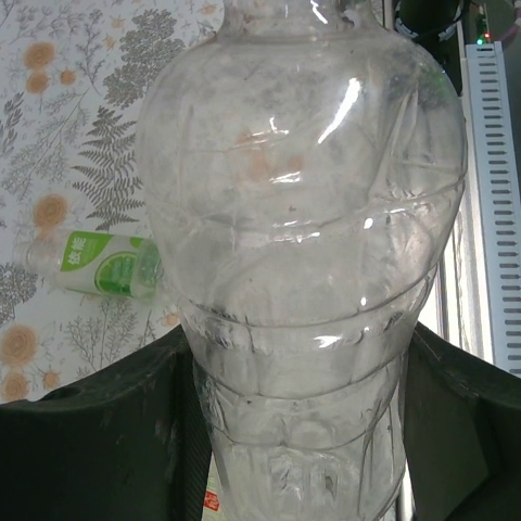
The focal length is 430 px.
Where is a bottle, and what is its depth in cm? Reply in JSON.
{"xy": [79, 261], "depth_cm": 39.0}
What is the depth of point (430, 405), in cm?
8.8
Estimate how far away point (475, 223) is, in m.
0.427
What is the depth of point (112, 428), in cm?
6.3
